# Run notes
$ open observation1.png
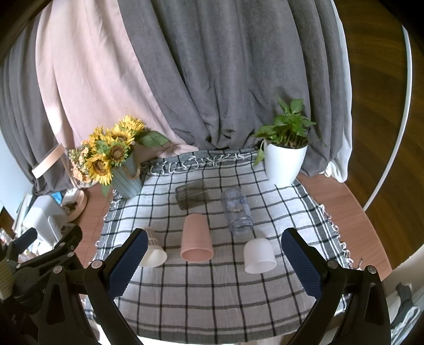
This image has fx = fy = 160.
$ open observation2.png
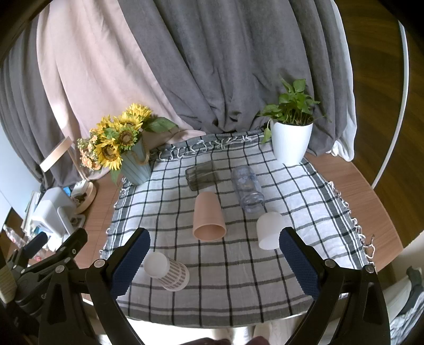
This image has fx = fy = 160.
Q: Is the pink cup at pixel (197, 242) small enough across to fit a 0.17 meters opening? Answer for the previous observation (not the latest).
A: Yes
